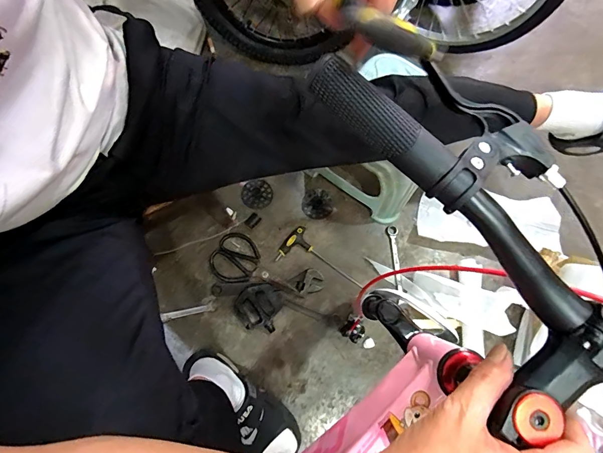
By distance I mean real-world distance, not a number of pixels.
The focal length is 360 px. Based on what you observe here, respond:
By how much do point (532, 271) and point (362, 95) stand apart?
0.166m

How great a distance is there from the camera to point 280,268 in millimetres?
832

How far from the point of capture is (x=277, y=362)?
78.6 cm

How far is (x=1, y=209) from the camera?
264 millimetres

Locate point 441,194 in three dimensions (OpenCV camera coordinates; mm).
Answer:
(95, -22, 245)

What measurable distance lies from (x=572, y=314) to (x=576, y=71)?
1.170 meters

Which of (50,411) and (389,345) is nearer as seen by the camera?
(50,411)

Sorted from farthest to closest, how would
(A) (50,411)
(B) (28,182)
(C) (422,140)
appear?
(A) (50,411), (B) (28,182), (C) (422,140)

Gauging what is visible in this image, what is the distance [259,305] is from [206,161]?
377 mm

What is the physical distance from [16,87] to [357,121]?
27.2cm

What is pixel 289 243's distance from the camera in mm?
835

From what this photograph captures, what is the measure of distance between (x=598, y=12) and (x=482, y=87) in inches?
32.94

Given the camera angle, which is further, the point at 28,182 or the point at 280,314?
the point at 280,314

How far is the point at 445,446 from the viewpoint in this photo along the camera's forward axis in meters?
0.226

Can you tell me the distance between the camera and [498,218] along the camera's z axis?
9.53 inches

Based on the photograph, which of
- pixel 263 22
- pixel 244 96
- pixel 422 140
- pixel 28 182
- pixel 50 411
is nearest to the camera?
pixel 422 140

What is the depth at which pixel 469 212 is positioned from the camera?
0.245 meters

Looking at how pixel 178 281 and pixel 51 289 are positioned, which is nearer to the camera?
pixel 51 289

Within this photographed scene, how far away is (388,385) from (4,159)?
43.7 cm

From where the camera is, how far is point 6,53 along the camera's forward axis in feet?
0.779

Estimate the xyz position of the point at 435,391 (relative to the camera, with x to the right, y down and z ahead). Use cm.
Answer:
(13.3, 16.4, 36.0)

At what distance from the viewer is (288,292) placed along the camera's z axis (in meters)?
0.813

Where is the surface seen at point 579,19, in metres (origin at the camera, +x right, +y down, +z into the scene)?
(0.871, -0.648, 1.133)
